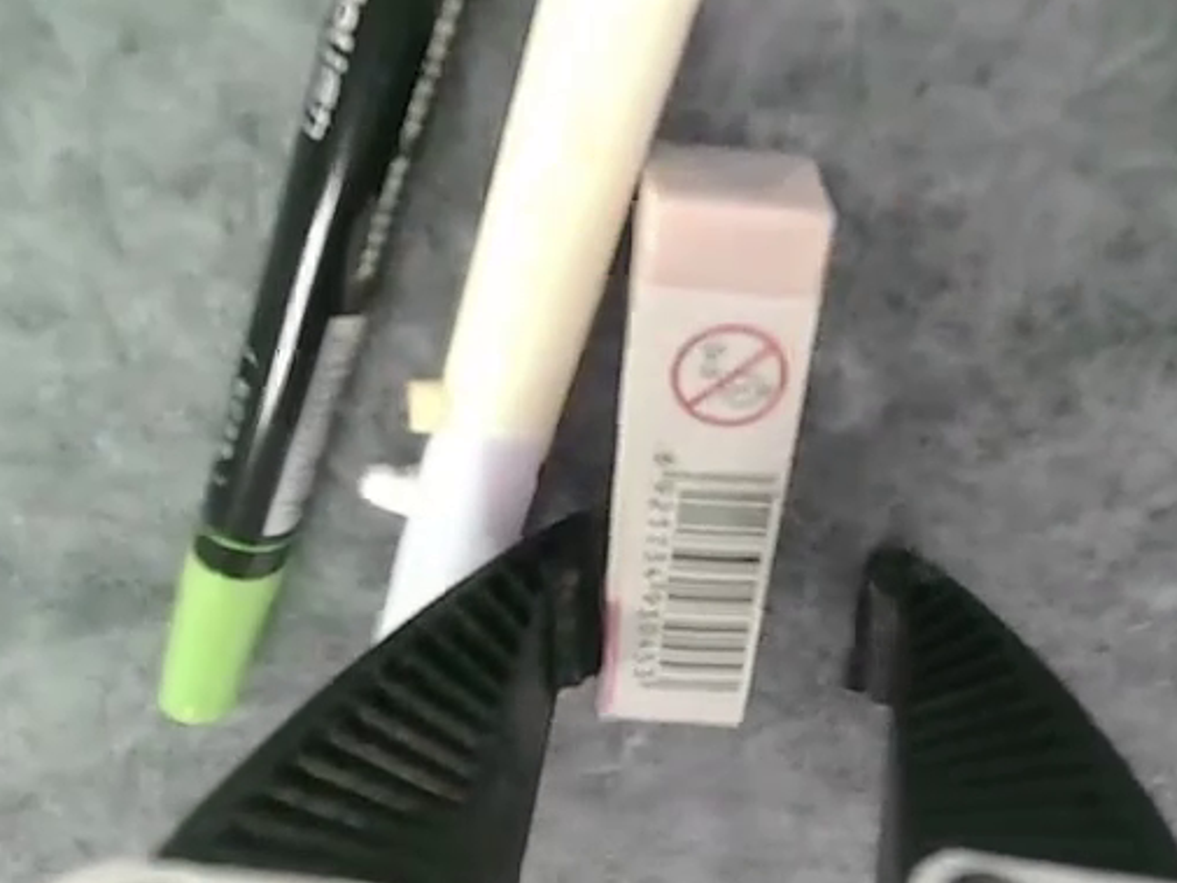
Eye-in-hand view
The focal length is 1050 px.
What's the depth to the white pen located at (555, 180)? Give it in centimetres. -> 9.1
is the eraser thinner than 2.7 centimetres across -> yes
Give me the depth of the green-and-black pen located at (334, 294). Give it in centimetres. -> 9.8
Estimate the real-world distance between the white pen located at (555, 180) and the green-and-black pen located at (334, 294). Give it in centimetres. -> 2.4
